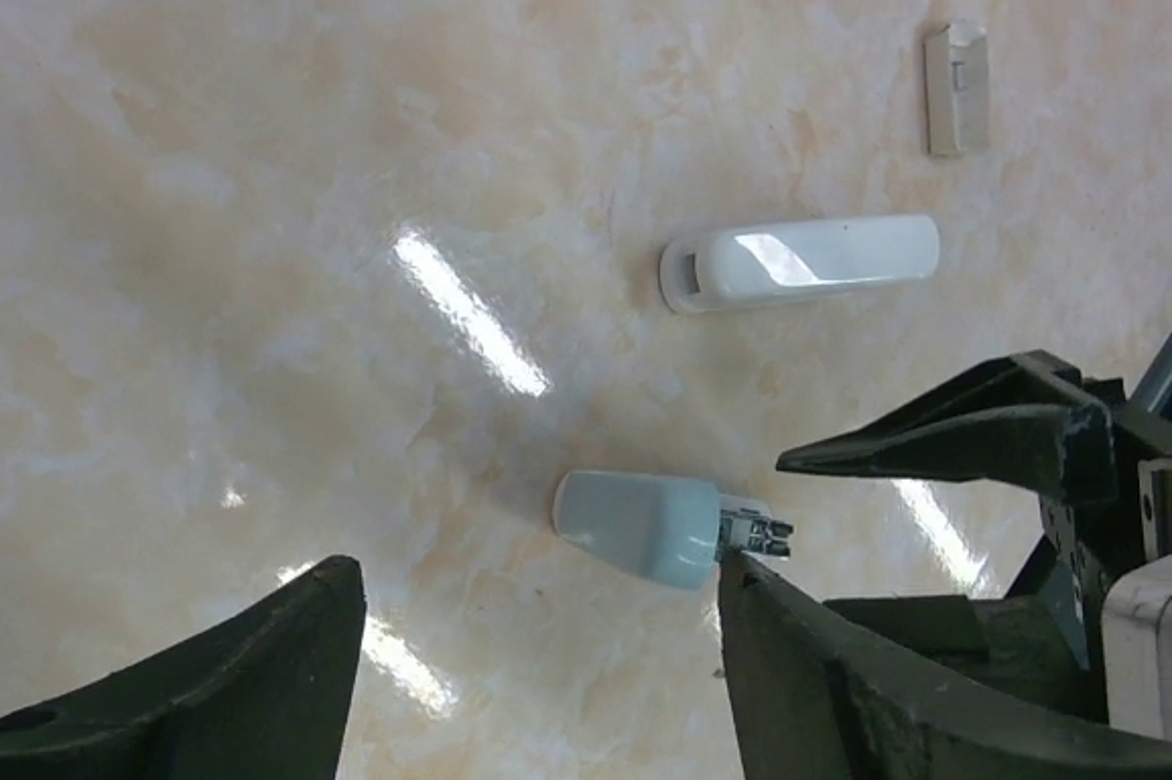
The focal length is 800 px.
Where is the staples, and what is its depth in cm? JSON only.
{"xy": [955, 88], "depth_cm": 37.6}
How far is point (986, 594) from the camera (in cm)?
43.4
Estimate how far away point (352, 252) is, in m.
0.266
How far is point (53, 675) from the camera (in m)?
0.234
